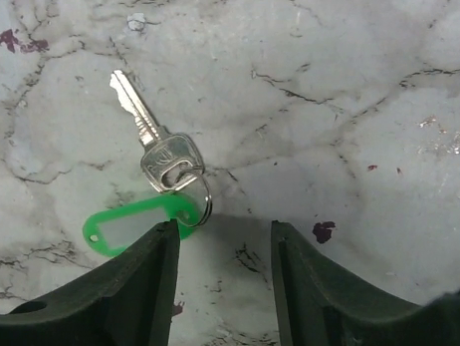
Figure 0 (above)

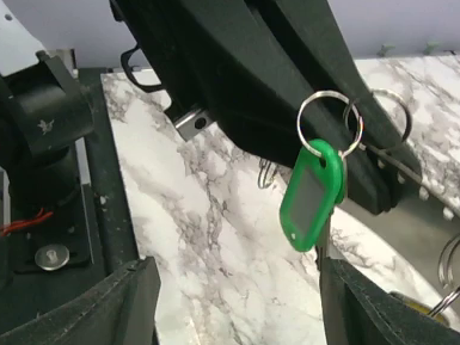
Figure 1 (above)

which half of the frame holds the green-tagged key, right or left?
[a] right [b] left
a
